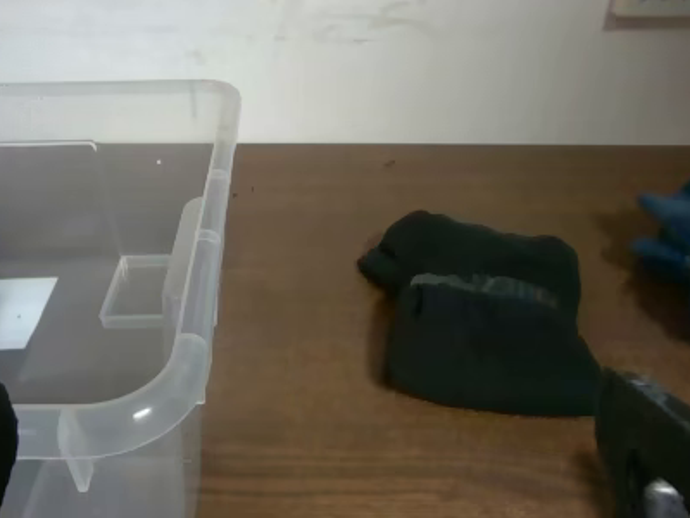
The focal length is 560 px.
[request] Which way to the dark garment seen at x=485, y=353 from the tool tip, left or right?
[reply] Going by the photo, right.
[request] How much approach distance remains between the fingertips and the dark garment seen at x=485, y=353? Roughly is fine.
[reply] Looks like 0.17 m.
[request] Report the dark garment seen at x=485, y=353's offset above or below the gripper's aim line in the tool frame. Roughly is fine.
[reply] It's 0.13 m down in the gripper's frame.
